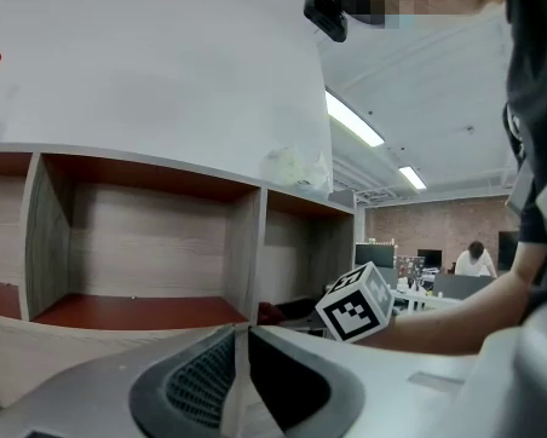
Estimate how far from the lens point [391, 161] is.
309 cm
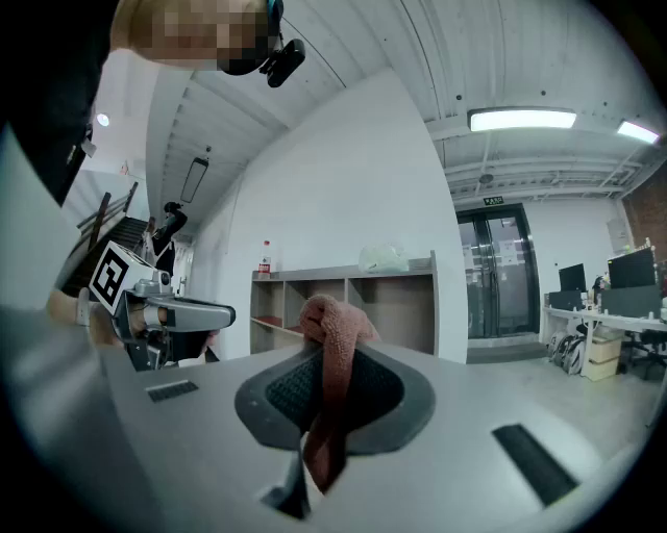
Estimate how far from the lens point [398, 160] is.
59 cm
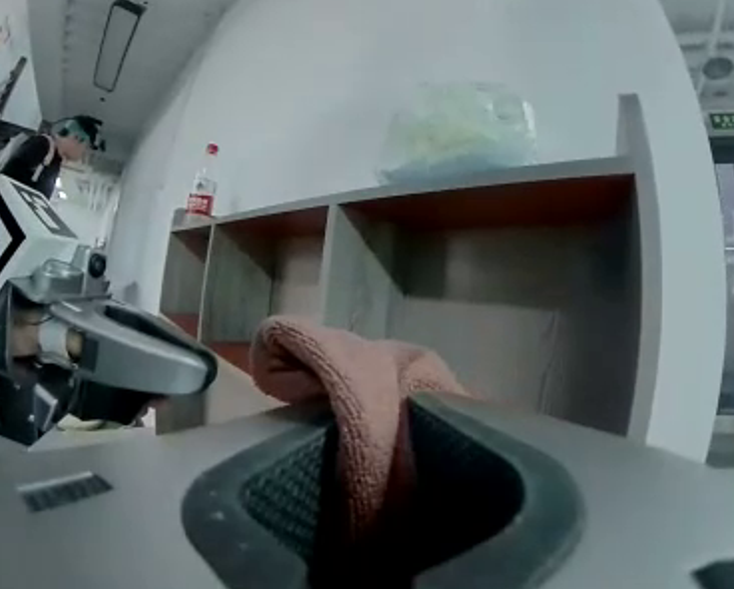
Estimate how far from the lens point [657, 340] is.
12 cm
